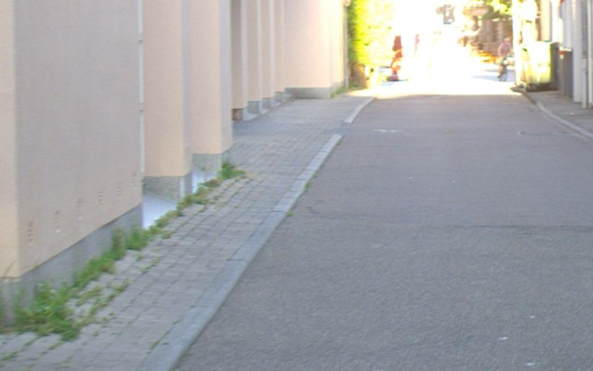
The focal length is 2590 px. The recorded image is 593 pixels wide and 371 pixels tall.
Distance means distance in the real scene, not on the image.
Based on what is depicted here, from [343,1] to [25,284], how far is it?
5243cm

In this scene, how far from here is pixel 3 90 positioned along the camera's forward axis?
13.2m

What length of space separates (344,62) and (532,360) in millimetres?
52887

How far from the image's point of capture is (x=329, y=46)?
65.5 meters

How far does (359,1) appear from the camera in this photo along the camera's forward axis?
70.6 m

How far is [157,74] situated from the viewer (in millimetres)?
18953

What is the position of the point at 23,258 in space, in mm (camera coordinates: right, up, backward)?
(-1391, -364, -13231)

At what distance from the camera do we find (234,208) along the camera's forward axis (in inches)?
882

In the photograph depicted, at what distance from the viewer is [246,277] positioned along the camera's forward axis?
1659 cm

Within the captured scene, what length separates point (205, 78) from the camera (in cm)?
2292

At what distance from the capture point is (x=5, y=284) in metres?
13.2

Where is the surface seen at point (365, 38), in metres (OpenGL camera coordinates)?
(1.98, 4.22, -75.09)

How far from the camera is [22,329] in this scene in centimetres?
1294

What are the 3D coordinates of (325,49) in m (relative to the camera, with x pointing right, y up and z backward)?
(0.75, 3.42, -65.49)
